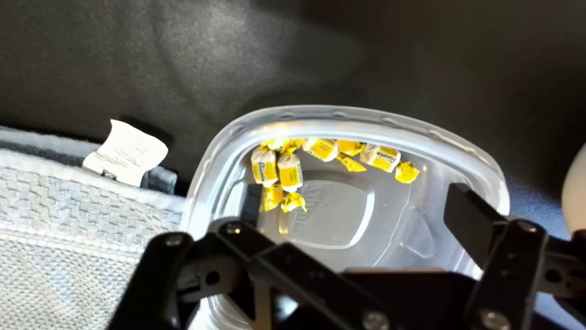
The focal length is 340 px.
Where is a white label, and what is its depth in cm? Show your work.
Position in the image: (133, 151)
Edges: (114, 178), (138, 130)
Apparent span = √((138 − 114)² + (178 − 130)²) = 54 px
Actual span ≈ 3.1 cm
Depth = focal length × actual span / apparent span = 340 × 3.1 / 54 = 19.5 cm
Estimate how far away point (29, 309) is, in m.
0.244
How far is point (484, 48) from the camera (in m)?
0.197
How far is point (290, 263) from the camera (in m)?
0.090
